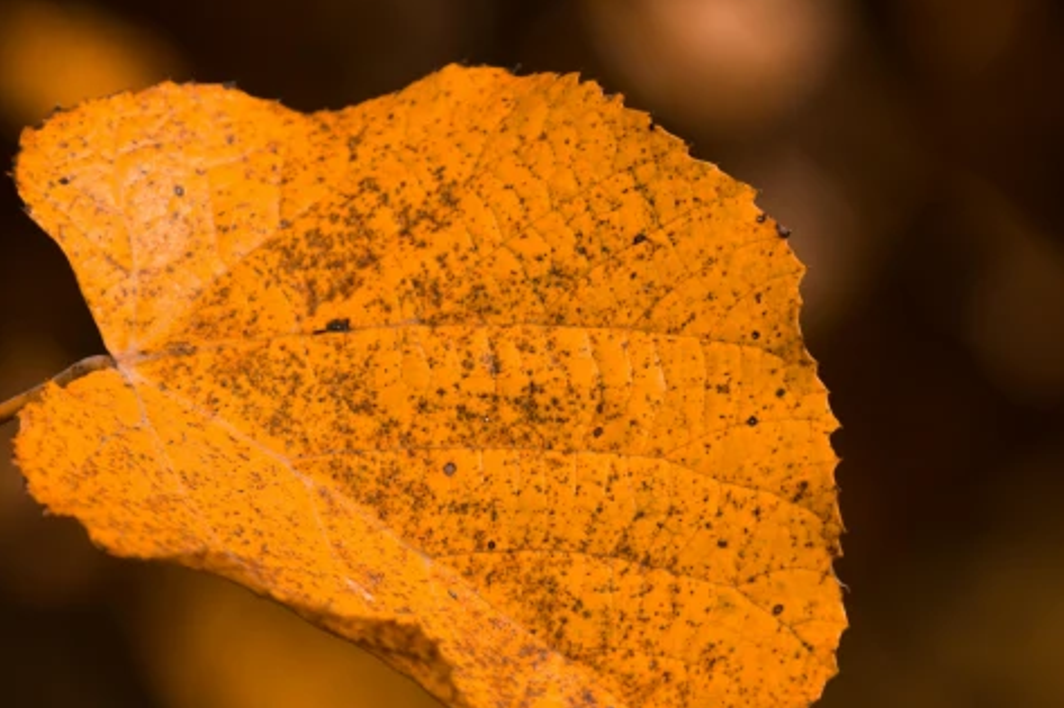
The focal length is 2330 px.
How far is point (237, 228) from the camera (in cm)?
20.8
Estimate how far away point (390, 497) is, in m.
0.194
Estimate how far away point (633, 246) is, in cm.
19.5
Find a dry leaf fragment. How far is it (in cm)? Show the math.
Location: (464, 412)
Endpoints: (52, 122), (828, 675)
Span in pixels = sqrt((828 - 52)^2 + (675 - 122)^2) = 953 px
Real span ≈ 8.0 cm
Depth = focal length * real span / span in pixels = 2330 * 8.0 / 953 = 19.6 cm
